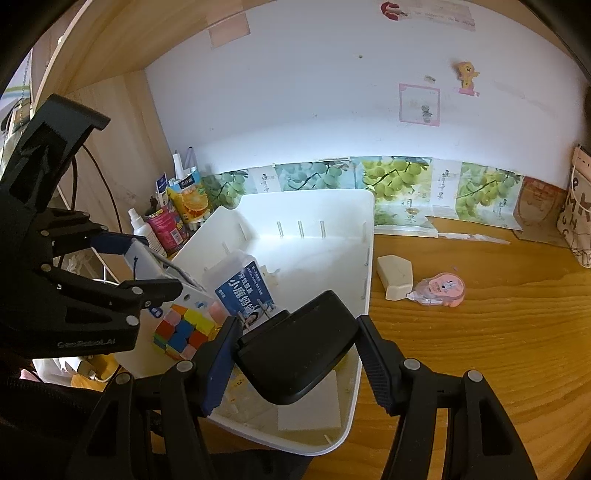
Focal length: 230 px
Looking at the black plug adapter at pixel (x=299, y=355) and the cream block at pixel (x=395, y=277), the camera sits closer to the black plug adapter.
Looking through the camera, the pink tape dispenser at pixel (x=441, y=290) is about 24.0 cm away.
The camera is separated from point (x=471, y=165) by 29.4 cm.
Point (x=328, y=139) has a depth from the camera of 39.1 cm.
